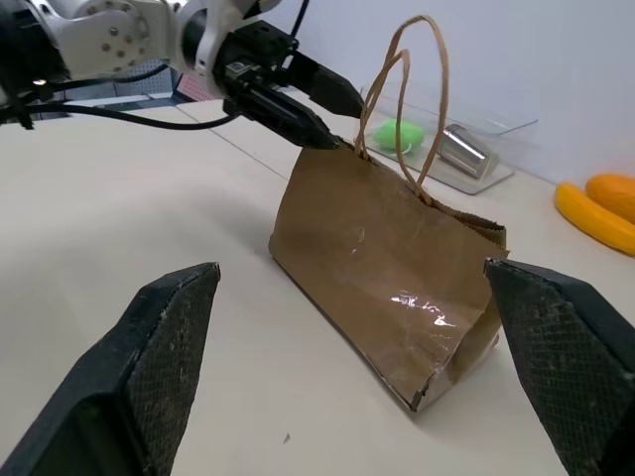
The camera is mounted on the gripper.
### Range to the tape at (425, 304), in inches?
10.2 in

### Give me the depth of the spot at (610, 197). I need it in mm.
562 mm

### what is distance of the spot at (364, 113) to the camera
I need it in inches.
11.3 in

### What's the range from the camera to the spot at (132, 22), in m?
0.261 m

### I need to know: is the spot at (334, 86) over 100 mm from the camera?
yes

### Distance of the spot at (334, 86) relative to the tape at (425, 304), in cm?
16.8 cm

